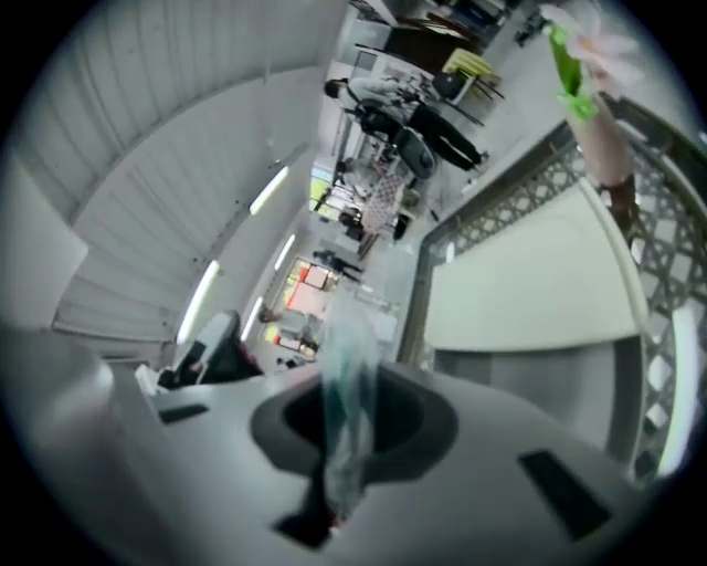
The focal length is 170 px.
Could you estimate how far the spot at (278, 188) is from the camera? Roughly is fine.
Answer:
343 cm
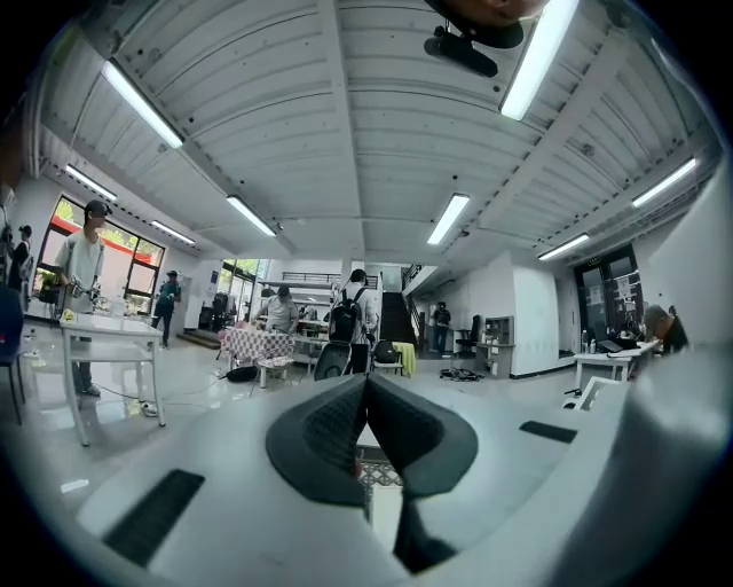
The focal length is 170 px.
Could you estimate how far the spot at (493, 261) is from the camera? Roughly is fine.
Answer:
369 cm
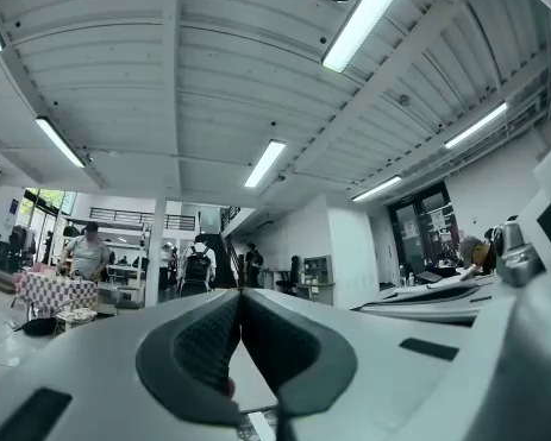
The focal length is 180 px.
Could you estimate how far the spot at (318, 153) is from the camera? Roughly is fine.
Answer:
263 cm
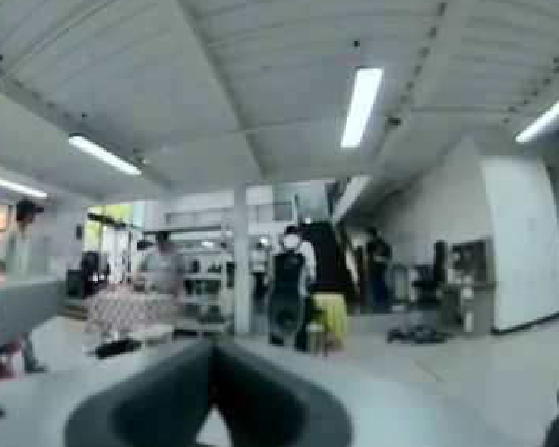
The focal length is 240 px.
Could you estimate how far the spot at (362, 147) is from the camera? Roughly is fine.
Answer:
377 cm
